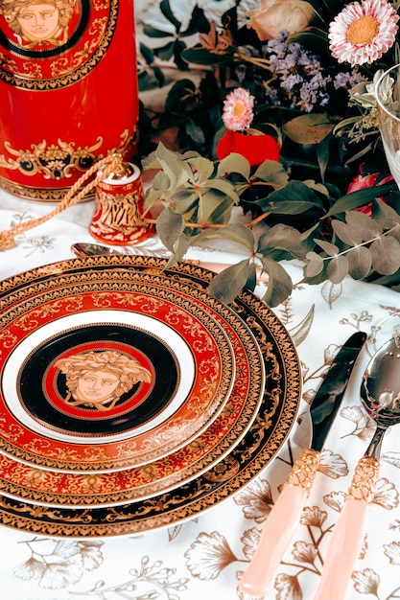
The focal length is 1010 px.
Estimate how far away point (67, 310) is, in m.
0.810
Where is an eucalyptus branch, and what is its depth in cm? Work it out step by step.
Location: (362, 243)
Edge pixels: (322, 260), (397, 226)
Size in the image = √((397 - 322)² + (260 - 226)²) = 82 px
Physical size ≈ 6.5 cm
Depth = focal length × physical size / size in the image = 1010 × 6.5 / 82 = 80.1 cm
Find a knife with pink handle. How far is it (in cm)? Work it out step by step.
Location: (300, 475)
Edge pixels: (252, 594), (358, 332)
Size in the image = √((358 - 252)² + (594 - 332)²) = 283 px
Physical size ≈ 19.0 cm
Depth = focal length × physical size / size in the image = 1010 × 19.0 / 283 = 67.8 cm
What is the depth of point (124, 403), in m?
0.741
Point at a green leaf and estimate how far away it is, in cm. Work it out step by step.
Location: (291, 199)
Edge pixels: (256, 203), (318, 197)
Size in the image = √((318 - 256)² + (203 - 197)²) = 62 px
Physical size ≈ 5.5 cm
Depth = focal length × physical size / size in the image = 1010 × 5.5 / 62 = 89.6 cm
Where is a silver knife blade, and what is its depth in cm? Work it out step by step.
Location: (334, 389)
Edge pixels: (311, 447), (357, 332)
Size in the image = √((357 - 311)² + (447 - 332)²) = 124 px
Physical size ≈ 9.5 cm
Depth = focal length × physical size / size in the image = 1010 × 9.5 / 124 = 77.4 cm
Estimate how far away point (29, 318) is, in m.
0.800
